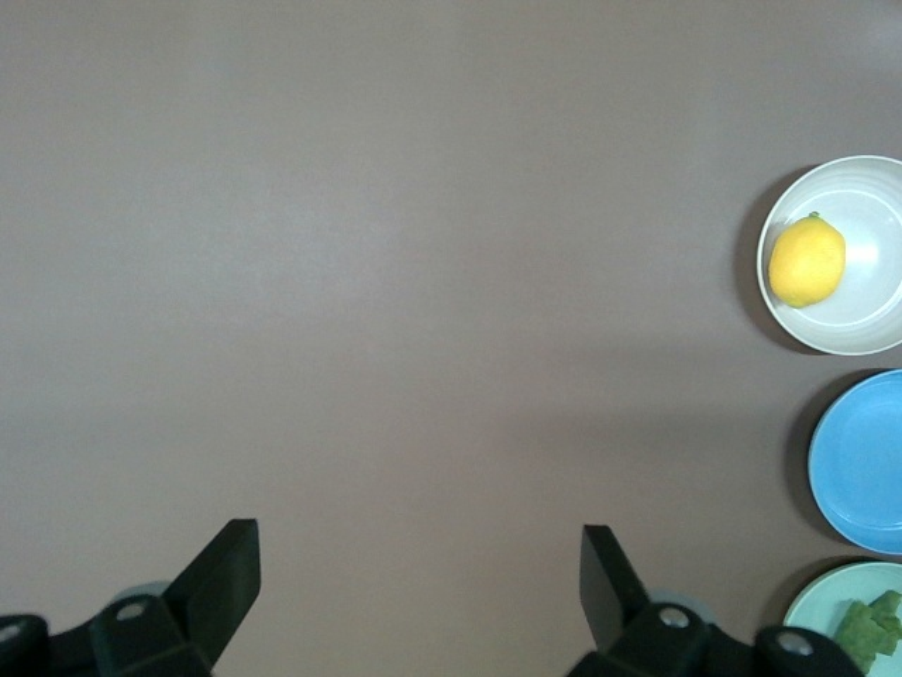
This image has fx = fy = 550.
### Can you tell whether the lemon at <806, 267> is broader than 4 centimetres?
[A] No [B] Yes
B

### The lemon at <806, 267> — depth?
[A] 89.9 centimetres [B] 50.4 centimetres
B

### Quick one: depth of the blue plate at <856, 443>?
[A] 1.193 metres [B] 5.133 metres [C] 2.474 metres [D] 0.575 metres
D

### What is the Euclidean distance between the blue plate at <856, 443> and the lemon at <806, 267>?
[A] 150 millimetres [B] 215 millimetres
B

